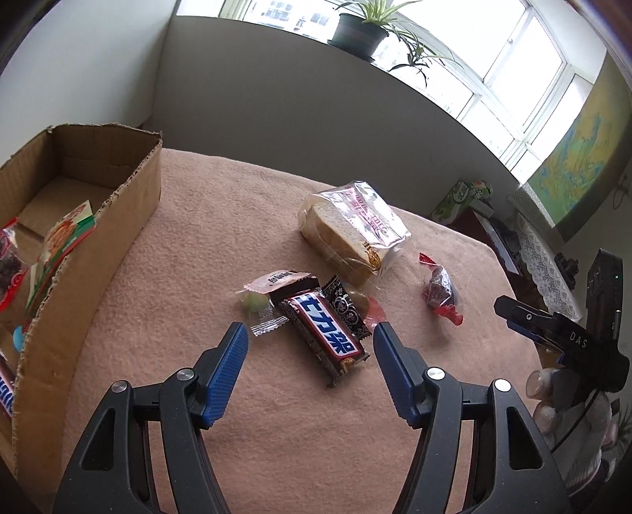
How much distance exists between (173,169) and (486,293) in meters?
0.468

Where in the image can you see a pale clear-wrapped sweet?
(264, 295)

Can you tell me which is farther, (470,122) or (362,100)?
(470,122)

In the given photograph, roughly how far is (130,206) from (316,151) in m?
0.662

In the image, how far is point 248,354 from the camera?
14.3 cm

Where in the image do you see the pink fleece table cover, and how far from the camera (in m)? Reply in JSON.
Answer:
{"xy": [205, 245], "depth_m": 0.178}

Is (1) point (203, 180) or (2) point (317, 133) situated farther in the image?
(2) point (317, 133)

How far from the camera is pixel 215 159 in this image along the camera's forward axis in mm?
249

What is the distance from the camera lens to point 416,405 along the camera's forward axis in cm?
6.5

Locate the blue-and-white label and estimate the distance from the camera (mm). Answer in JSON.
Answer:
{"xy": [325, 333], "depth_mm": 154}

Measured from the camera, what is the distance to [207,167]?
235mm

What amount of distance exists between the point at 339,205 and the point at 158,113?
666mm

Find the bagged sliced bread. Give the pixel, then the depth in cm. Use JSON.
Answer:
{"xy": [352, 233], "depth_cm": 19.9}

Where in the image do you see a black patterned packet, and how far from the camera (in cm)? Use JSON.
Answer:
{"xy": [347, 307], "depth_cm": 16.7}

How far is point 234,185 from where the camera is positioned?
235 mm

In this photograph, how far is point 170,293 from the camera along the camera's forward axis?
0.473ft

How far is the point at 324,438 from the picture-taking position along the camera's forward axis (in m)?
0.123

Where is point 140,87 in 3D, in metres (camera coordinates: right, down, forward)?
(-0.417, -0.427, 0.363)

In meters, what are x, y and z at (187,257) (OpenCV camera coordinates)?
(-0.093, -0.004, 0.165)

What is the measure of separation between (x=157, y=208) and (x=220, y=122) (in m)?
0.537

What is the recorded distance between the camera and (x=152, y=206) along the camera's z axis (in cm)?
16.6

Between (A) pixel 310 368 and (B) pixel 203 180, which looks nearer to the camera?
(A) pixel 310 368

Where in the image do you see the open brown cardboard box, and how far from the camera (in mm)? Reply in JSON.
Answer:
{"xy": [130, 190], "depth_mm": 113}
